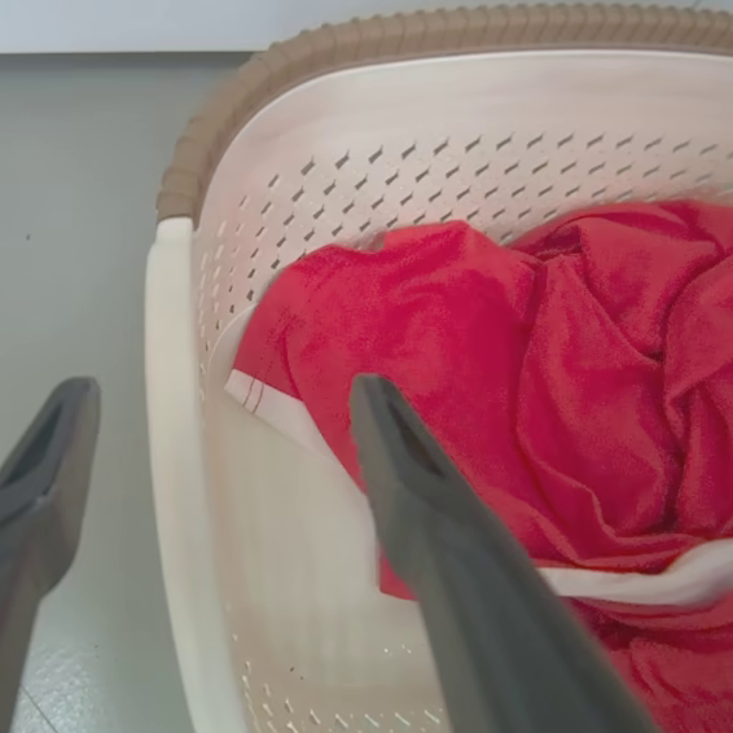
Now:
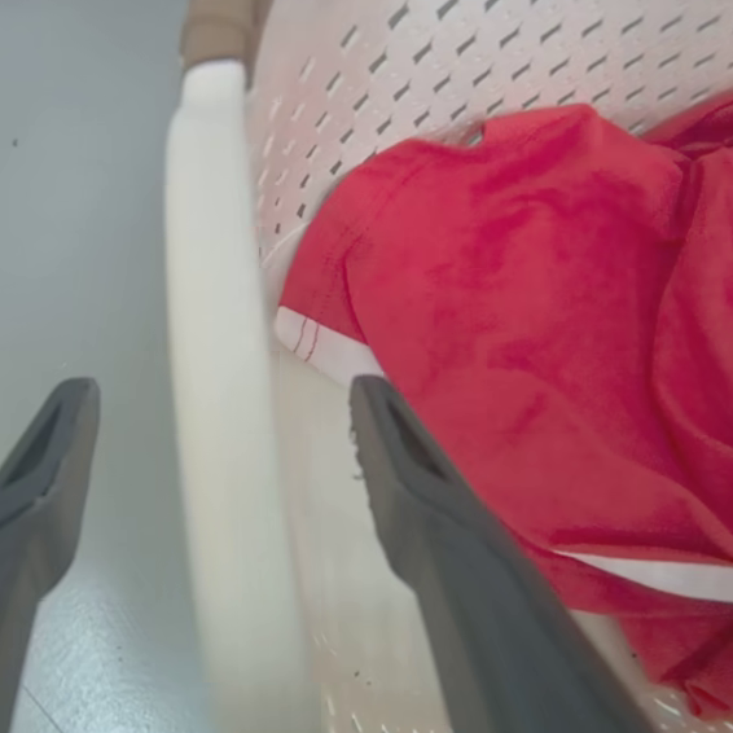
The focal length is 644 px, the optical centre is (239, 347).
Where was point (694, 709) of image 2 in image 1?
hidden
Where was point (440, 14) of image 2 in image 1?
[338, 166]
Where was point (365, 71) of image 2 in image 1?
[289, 201]
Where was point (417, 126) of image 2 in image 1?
[334, 235]
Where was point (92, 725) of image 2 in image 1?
[72, 712]
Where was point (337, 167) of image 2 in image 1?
[276, 264]
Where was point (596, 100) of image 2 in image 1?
[470, 218]
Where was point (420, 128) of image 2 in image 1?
[337, 237]
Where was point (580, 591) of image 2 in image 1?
hidden
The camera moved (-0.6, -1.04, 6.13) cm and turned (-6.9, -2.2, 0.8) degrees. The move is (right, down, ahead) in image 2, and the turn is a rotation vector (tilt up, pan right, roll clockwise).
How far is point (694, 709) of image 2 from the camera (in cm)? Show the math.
Match in image 1: hidden, so can't triangulate
Estimated depth ≈ 18.4 cm
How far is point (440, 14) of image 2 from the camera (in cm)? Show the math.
Match in image 1: (338, 166)
Lens distortion: small
With the camera's turn undone = (338, 166) rotated by (6.9, 2.2, -0.8) degrees = (365, 76)
Parallax in x = 365 - 440 = -75 px
Pixels from centre = 365 - 239 = 126 px
Depth = (focal length × move right - pixels from centre × move ahead) / parallax = (644 × (-0.6) - 126 × 6.13) / (-75) = (-386.4 - 772.38) / (-75) = -1158.78 / (-75) = 15.5 cm
